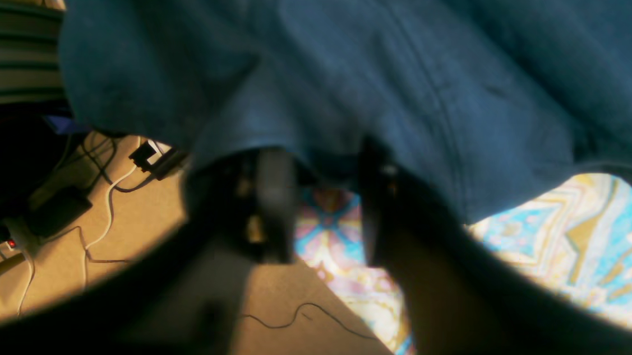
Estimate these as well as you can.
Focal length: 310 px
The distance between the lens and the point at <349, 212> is fifteen centimetres.
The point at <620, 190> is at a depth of fourteen centimetres.
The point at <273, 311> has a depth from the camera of one hundred nine centimetres.
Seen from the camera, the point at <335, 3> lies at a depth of ten centimetres.
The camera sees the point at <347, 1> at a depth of ten centimetres.
